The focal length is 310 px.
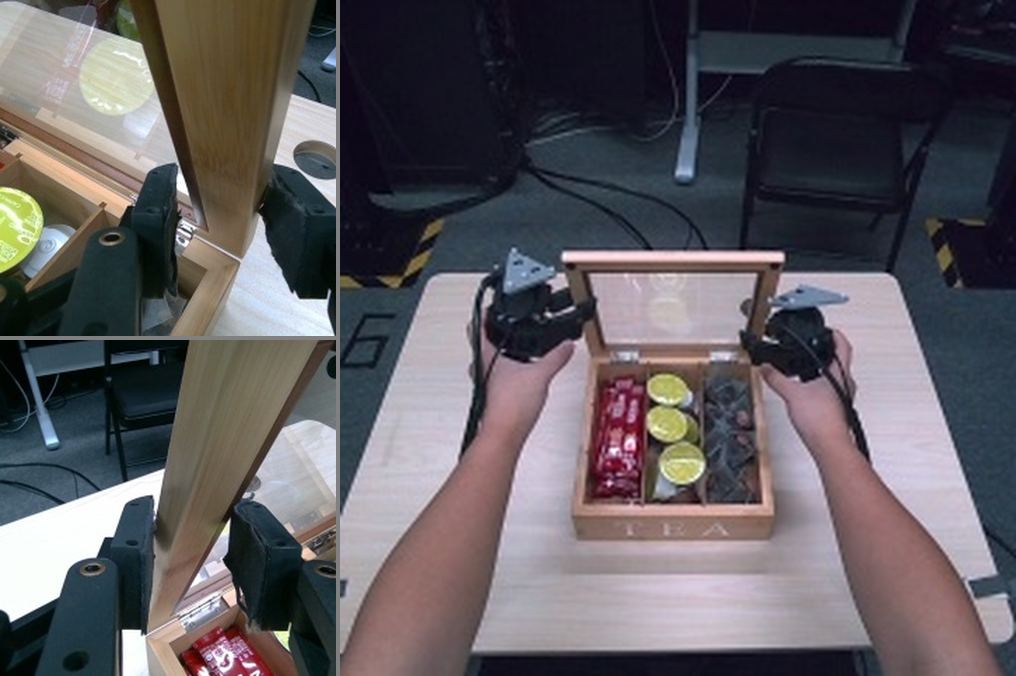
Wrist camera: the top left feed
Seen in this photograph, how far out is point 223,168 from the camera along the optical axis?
79mm

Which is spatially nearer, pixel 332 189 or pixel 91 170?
pixel 91 170

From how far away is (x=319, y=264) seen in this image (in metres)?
0.07

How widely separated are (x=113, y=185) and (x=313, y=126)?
235 millimetres

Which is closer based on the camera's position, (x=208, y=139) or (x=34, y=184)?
(x=208, y=139)

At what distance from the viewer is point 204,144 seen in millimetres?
75

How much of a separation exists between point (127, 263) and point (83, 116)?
13.8cm

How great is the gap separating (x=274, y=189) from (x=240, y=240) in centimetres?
3.7

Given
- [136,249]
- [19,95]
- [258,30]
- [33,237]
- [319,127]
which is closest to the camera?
[258,30]

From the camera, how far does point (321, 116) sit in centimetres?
32.2

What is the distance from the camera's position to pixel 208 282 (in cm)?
14.3

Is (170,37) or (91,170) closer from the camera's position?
(170,37)

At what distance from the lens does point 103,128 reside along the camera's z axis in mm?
180

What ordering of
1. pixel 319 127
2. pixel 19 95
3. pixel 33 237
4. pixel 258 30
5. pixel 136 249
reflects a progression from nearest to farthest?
pixel 258 30
pixel 136 249
pixel 33 237
pixel 19 95
pixel 319 127

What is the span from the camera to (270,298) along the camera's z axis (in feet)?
0.68

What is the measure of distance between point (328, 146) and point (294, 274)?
10.24 inches

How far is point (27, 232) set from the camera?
171mm

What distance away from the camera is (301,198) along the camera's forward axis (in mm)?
77

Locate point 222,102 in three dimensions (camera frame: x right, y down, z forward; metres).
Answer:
(0.011, -0.013, 0.061)

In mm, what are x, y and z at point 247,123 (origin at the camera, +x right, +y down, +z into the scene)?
(16, -9, 62)

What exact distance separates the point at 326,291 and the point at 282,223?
20 millimetres

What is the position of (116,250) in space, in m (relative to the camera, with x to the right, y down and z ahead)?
(-0.011, 0.017, 0.066)
